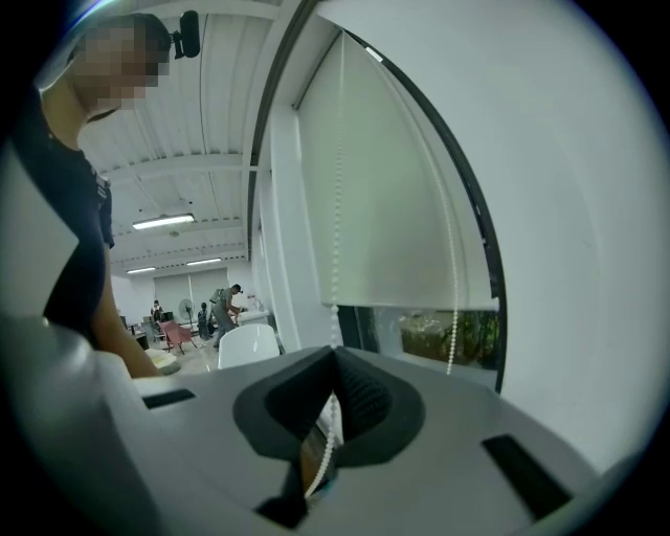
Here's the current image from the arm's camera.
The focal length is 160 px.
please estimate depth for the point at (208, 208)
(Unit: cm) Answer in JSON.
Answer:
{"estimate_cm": 244.1}
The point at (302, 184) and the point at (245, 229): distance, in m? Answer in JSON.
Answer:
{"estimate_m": 3.263}
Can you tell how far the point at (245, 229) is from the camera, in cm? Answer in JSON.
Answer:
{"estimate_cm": 343.0}
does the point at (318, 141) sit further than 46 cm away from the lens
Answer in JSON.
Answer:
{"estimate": true}
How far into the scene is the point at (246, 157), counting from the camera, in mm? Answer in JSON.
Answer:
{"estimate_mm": 1501}
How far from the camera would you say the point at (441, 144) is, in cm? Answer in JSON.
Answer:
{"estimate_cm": 32.1}
